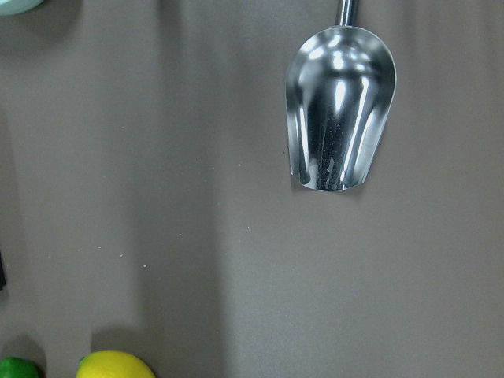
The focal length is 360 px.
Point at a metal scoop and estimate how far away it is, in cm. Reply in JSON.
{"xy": [340, 86], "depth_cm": 32.3}
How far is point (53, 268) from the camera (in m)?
0.378
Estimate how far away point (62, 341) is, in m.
0.379
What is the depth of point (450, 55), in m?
0.349
